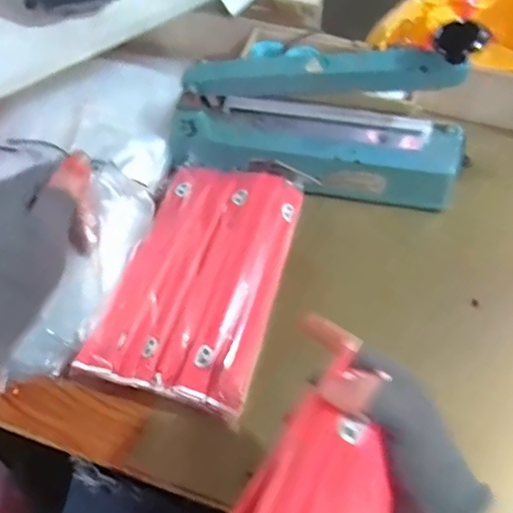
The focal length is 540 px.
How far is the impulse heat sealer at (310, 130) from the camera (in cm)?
53.8
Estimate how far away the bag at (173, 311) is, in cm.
52.8
